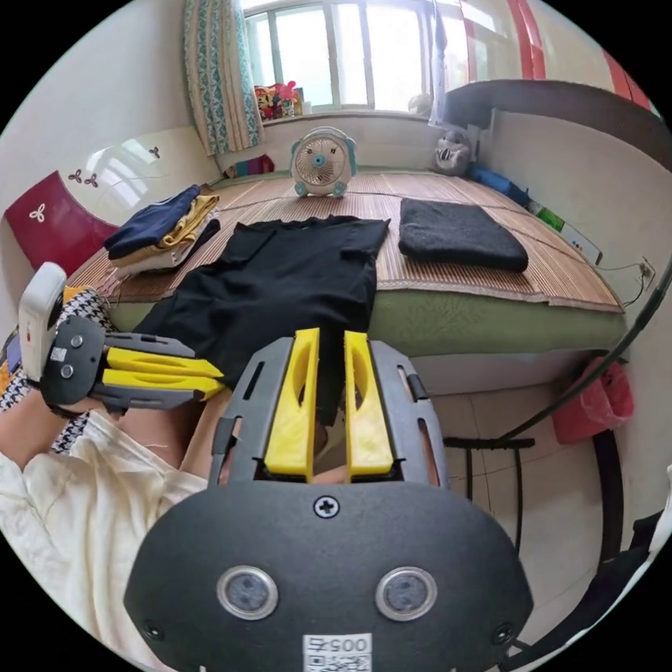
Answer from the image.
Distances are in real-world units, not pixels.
> How distant is the point at (267, 226) from the point at (200, 159)?
1612 millimeters
> From where this photo was taken, how far away is the point at (414, 339)?
460 millimeters
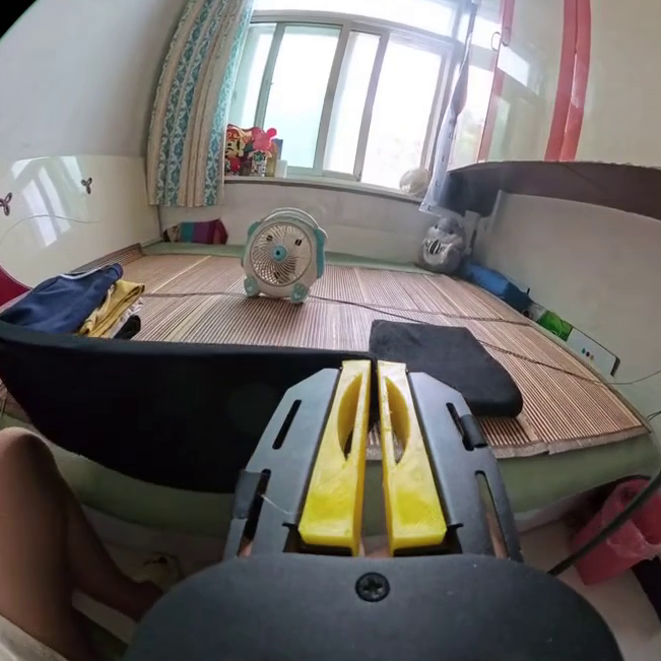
> How distant is the point at (502, 445) from the point at (255, 258)?
982 millimeters
> From where this photo was taken, how far away is the point at (413, 145)?
2063 millimeters
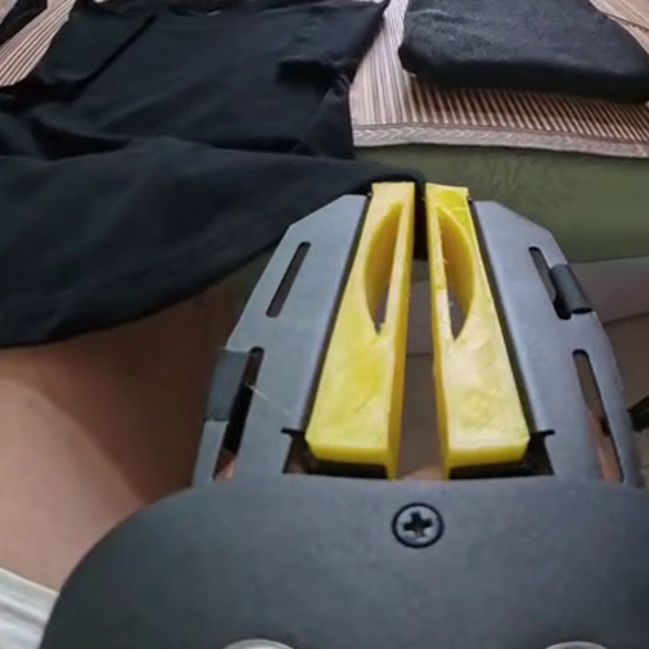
> How distant is the point at (443, 78) from the point at (631, 388)?
781 millimeters
> From where this photo was taken, how far away is the point at (443, 78)?
408 millimeters
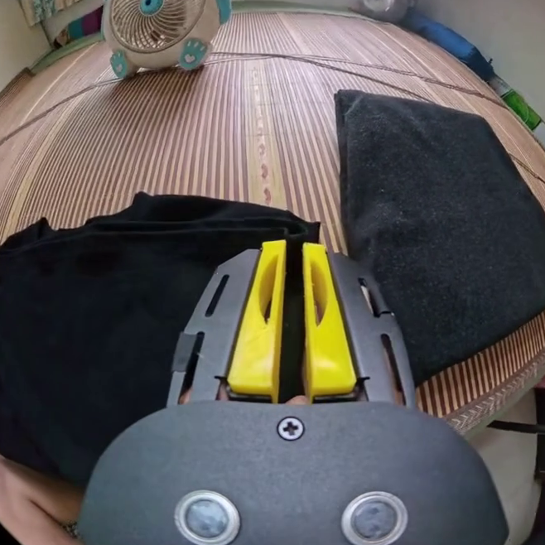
> How distant is the point at (286, 114) from the point at (139, 239)?
280 millimeters
> From where this photo was taken, how far away is the point at (377, 226)?
197 millimeters
